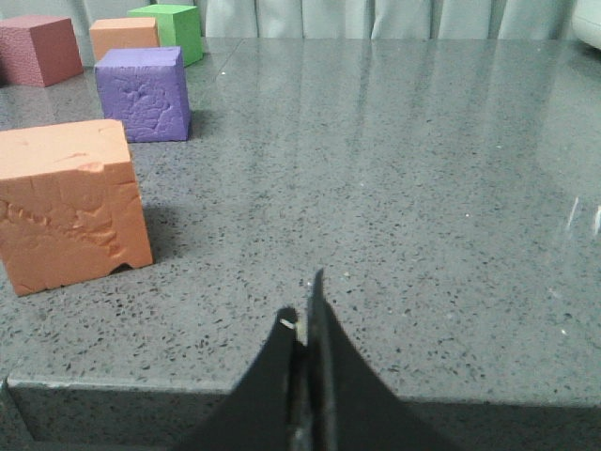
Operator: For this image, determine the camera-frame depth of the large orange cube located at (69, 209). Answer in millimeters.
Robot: 206 millimeters
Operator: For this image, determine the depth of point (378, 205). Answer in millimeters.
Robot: 288 millimeters
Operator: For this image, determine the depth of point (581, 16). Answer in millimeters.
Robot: 601 millimeters
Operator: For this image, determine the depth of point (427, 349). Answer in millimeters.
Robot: 191 millimeters
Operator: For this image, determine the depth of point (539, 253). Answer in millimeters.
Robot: 246 millimeters
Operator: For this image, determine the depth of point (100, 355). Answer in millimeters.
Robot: 188 millimeters
